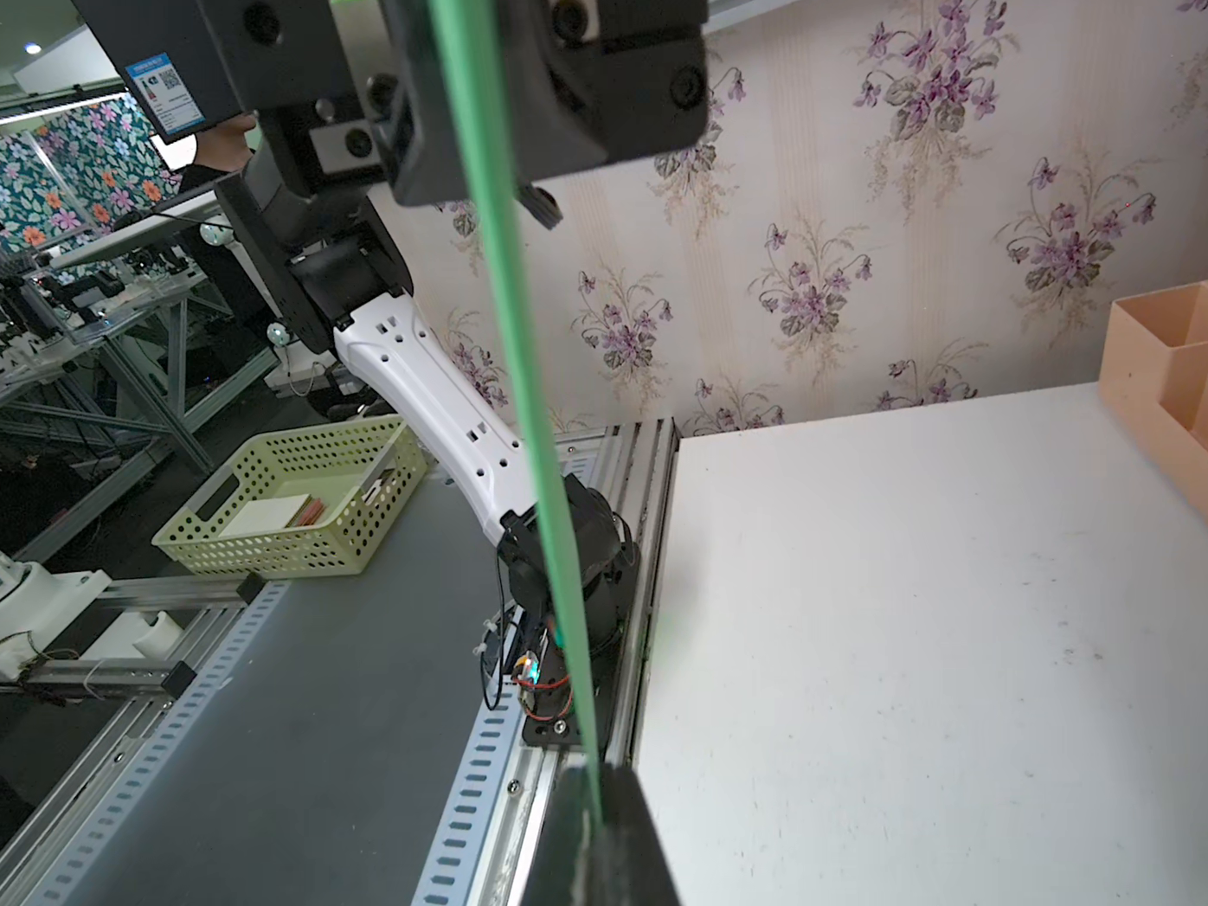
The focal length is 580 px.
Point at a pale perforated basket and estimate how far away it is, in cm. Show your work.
Position in the image: (375, 482)
Edges: (166, 524), (415, 488)
Span in the image = √((415 - 166)² + (524 - 488)²) = 252 px
Actual span ≈ 32.1 cm
Depth = focal length · actual span / span in the image = 580 · 32.1 / 252 = 73.9 cm
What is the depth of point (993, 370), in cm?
63.8
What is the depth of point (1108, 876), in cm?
30.2
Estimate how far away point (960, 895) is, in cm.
31.5
